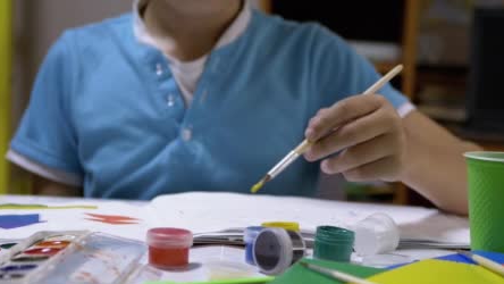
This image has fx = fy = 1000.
(1) How much jaw opening does the blue paint jar seen at column 277, row 250 require in centimetres? Answer in a sentence.
Solution: It measures about 3.4 cm.
(2) The red paint jar seen at column 168, row 248 — how wide is it in reality in centimetres? Tell me briefly.
Solution: Something like 3.3 cm.
(3) What is the true length of the paintbrush seen at column 308, row 143, not its size in pixels in centimetres? Tell me briefly.
Solution: About 18.9 cm, I think.
(4) The paintbrush seen at column 308, row 143 and the watercolor paint set seen at column 61, row 265: which is further from the camera? Answer in a sentence.
Solution: It would be the paintbrush.
